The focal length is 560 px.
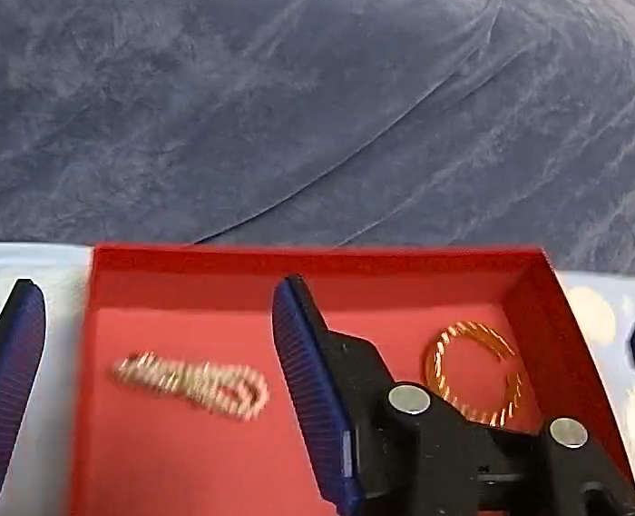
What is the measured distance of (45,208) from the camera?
0.674 meters

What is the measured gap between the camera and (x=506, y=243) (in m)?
0.873

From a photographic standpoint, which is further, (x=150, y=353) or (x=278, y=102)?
(x=278, y=102)

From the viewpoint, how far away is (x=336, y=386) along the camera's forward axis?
91mm

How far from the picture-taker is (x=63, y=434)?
215 mm

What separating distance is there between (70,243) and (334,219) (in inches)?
14.22

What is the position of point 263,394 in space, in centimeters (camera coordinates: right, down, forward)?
(-2.2, 6.3, 25.3)

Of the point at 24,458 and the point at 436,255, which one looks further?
the point at 436,255

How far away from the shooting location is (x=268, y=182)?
2.365ft

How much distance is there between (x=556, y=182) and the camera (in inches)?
33.52

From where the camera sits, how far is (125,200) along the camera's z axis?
2.265ft

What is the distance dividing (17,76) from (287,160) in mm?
352

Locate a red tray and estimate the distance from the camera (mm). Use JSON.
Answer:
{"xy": [565, 316], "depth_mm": 284}

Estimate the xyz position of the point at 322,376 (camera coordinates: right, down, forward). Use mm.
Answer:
(1, 20, 94)

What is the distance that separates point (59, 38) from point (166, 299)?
1.481 feet

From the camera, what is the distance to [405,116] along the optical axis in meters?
0.725

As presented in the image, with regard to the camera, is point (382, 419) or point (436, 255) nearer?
point (382, 419)

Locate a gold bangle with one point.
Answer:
(474, 371)

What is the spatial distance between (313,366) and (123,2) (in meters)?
0.585

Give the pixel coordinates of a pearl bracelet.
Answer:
(191, 378)
